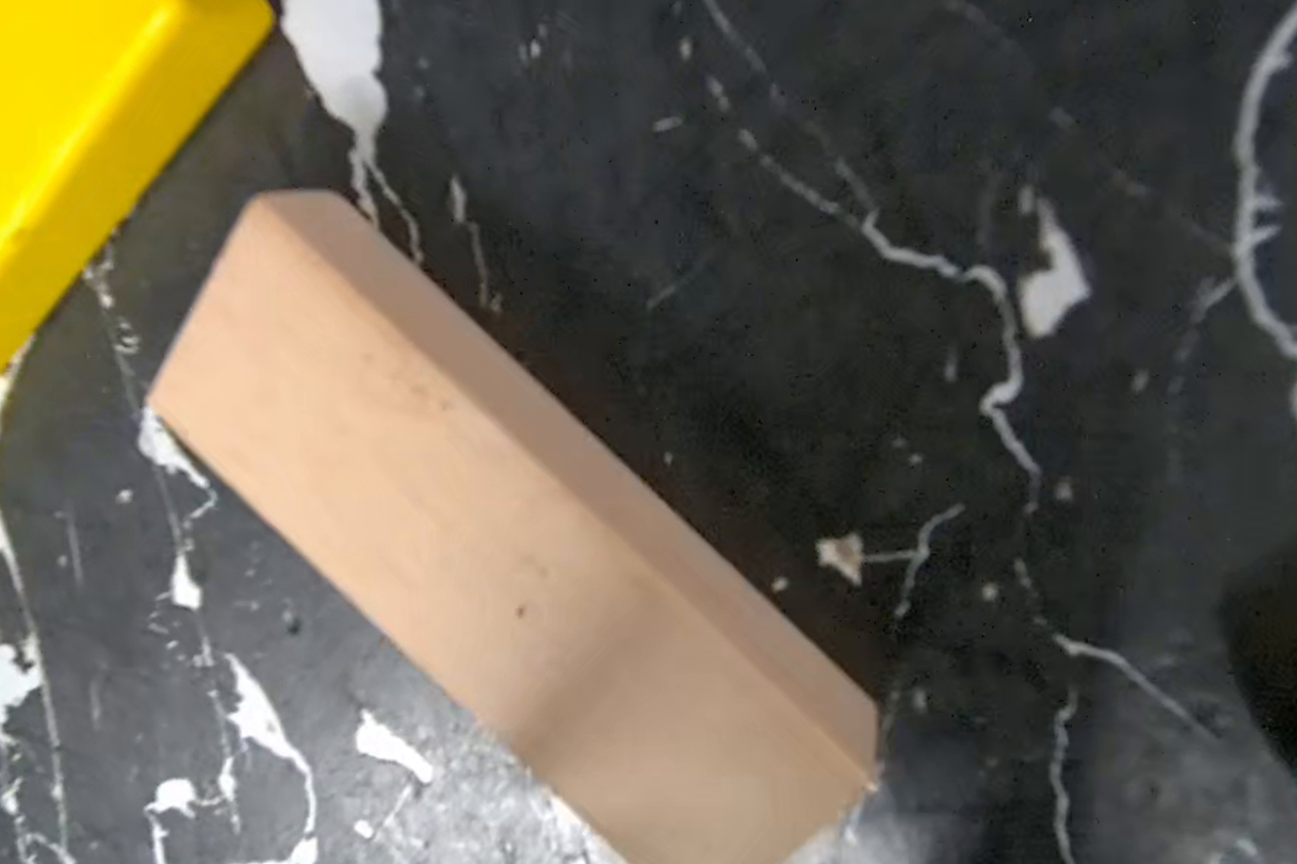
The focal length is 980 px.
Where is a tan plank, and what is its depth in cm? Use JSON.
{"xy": [331, 386], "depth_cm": 9.0}
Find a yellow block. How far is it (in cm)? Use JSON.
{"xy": [31, 18], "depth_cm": 8.8}
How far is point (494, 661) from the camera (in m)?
0.093
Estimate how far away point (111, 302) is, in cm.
11.4
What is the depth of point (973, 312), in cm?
8.8
